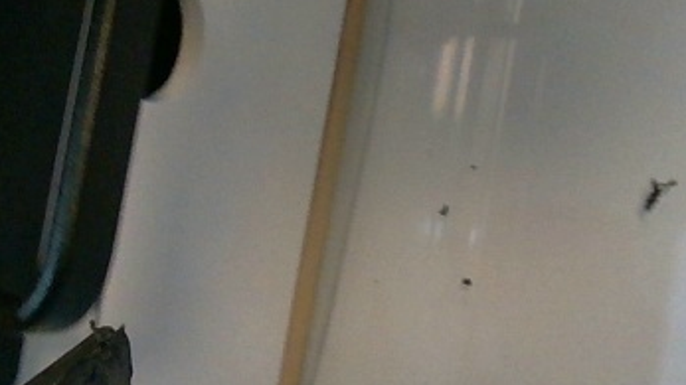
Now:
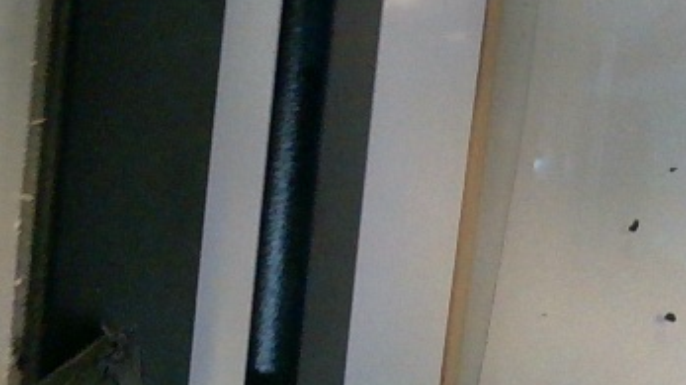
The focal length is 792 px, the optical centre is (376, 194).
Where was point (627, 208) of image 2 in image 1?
[440, 197]
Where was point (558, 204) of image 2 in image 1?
[391, 194]
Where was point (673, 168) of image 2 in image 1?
[475, 166]
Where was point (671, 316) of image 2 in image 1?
[467, 281]
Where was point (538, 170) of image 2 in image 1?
[378, 168]
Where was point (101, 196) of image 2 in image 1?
out of view
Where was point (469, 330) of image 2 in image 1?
[319, 295]
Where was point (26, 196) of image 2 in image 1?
out of view
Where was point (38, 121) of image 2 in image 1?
out of view
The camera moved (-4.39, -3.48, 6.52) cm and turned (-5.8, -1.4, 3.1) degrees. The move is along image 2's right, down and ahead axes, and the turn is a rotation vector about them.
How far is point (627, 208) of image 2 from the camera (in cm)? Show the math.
Match in image 1: (440, 197)
Lens distortion: small
Without the rotation = (440, 197) rotated by (5.8, 1.4, -3.1) degrees = (458, 113)
Parallax in x = 458 - 627 = -169 px
Pixels from centre = 458 - 376 = 82 px
Depth = (focal length * move right - pixels from centre * move ahead) / parallax = (792 * (-4.39) - 82 * 6.52) / (-169) = (-3476.88 - 534.64) / (-169) = -4011.52 / (-169) = 23.7 cm
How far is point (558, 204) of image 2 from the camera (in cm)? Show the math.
Match in image 1: (391, 194)
Lens distortion: small
Without the rotation = (391, 194) rotated by (5.8, 1.4, -3.1) degrees = (408, 112)
Parallax in x = 408 - 558 = -150 px
Pixels from centre = 408 - 376 = 32 px
Depth = (focal length * move right - pixels from centre * move ahead) / parallax = (792 * (-4.39) - 32 * 6.52) / (-150) = (-3476.88 - 208.64) / (-150) = -3685.52 / (-150) = 24.6 cm
